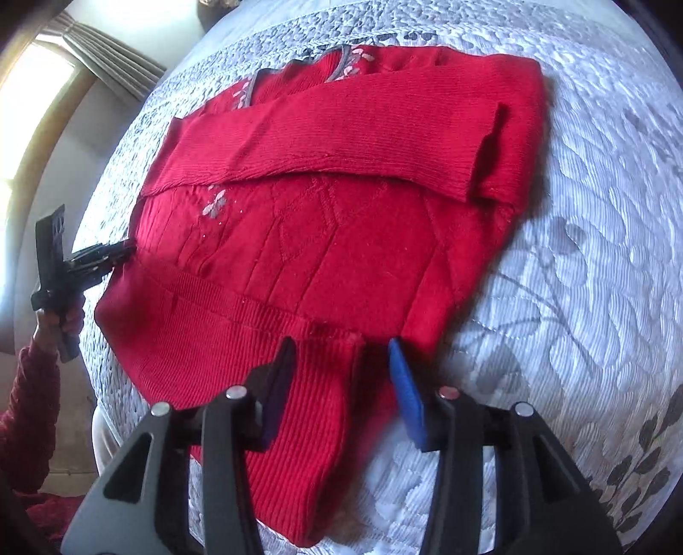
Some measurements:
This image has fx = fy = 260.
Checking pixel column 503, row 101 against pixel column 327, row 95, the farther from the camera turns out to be pixel column 327, row 95.
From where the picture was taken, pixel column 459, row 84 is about 14 centimetres away.
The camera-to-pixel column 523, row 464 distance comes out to 4 centimetres.
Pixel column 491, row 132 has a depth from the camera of 12 centimetres.
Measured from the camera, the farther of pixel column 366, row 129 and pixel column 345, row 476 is pixel column 366, row 129.
